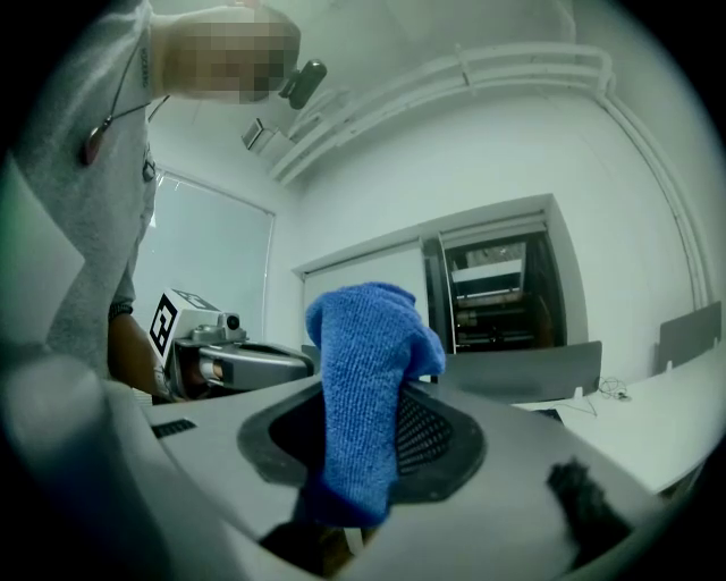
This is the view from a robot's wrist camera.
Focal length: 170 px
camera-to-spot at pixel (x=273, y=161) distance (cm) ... 158.7
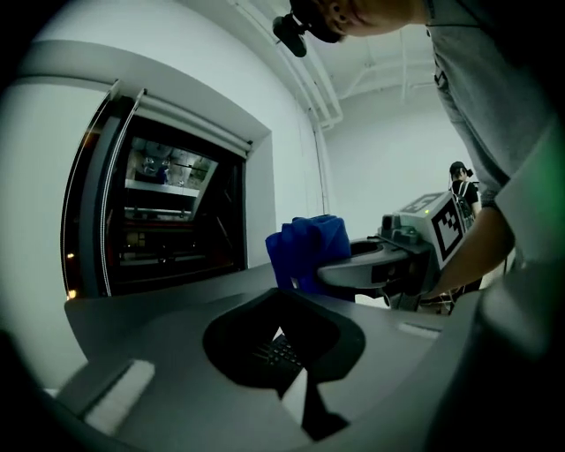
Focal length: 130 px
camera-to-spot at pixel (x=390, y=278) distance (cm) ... 11.0
